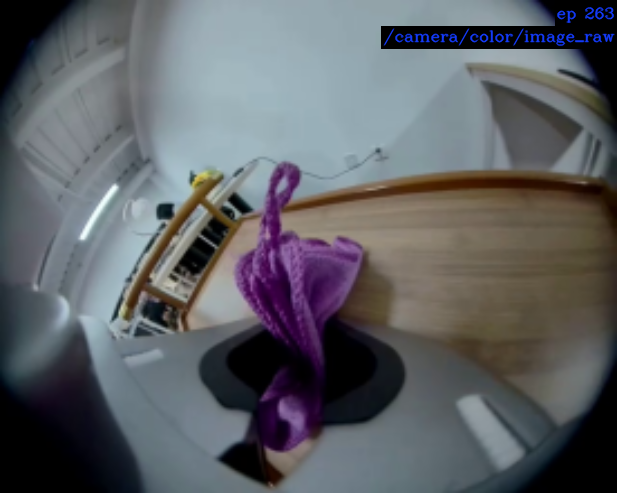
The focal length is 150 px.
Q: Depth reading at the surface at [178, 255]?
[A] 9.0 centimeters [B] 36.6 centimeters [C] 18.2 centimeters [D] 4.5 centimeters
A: B
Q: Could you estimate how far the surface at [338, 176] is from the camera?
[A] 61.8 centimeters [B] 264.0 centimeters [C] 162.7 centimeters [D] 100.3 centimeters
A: D
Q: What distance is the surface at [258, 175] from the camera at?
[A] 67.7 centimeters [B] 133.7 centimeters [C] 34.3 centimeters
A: B
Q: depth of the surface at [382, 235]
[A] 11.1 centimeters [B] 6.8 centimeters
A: A
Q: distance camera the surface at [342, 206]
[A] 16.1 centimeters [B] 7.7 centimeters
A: A
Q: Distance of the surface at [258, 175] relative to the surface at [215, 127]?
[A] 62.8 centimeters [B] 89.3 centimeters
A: A
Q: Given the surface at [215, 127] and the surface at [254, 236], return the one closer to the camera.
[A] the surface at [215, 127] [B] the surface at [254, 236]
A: B
